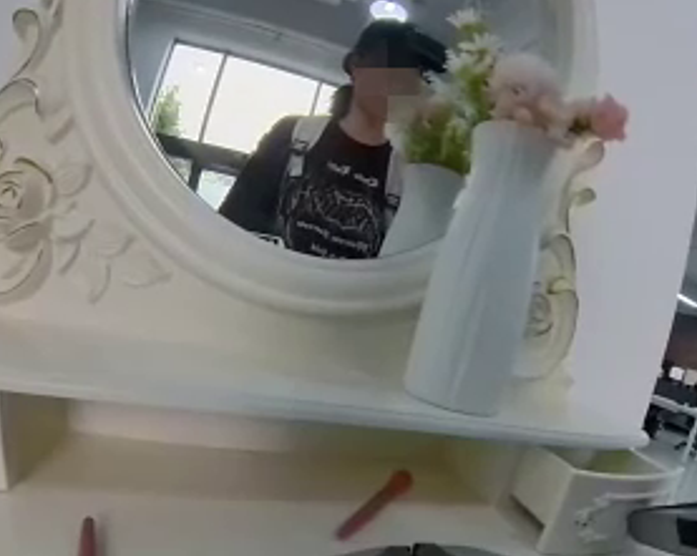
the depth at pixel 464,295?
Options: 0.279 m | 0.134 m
0.279 m
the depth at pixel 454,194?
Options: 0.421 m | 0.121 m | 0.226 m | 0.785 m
0.421 m
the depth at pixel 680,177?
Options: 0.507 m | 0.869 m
0.507 m
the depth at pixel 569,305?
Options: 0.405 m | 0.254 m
0.405 m
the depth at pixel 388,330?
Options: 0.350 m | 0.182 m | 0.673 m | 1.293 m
0.350 m
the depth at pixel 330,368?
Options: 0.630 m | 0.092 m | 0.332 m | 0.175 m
0.332 m
